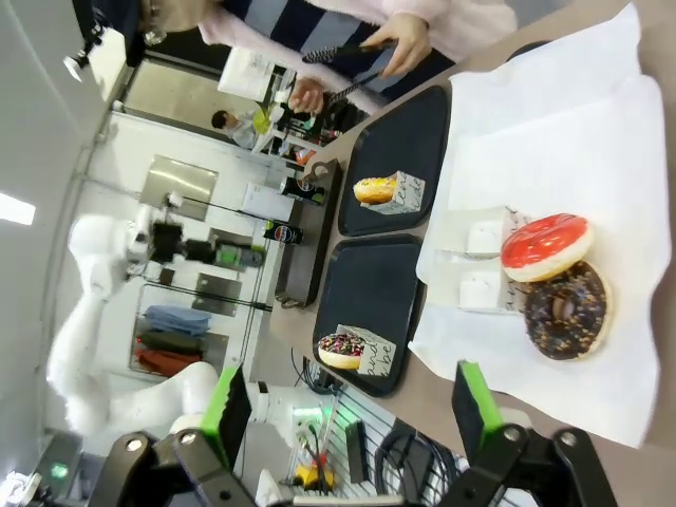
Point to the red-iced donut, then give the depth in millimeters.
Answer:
(544, 246), 276 millimeters

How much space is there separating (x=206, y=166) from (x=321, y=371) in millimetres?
3545

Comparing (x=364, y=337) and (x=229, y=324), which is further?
(x=229, y=324)

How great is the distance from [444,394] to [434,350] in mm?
65

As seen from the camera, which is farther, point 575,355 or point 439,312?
point 439,312

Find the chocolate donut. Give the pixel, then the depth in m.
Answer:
(567, 308), 0.292 m

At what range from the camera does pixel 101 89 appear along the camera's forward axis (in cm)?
331.2

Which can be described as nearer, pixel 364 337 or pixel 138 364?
pixel 364 337

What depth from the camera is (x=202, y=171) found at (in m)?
3.970

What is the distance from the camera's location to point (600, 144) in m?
0.293

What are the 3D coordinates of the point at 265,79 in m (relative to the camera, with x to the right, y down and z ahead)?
(-0.480, -1.338, 2.532)

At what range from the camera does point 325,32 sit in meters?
0.661

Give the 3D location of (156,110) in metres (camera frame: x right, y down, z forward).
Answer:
(-2.011, -1.779, 3.866)

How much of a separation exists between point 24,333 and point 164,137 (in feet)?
8.351

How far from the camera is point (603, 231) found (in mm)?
282

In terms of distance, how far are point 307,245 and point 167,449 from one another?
0.849 m

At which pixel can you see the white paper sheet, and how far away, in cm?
(549, 127), 35.5 cm

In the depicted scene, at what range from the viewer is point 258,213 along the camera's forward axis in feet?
12.892

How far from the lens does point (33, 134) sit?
218.3 cm

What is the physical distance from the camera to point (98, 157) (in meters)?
3.630
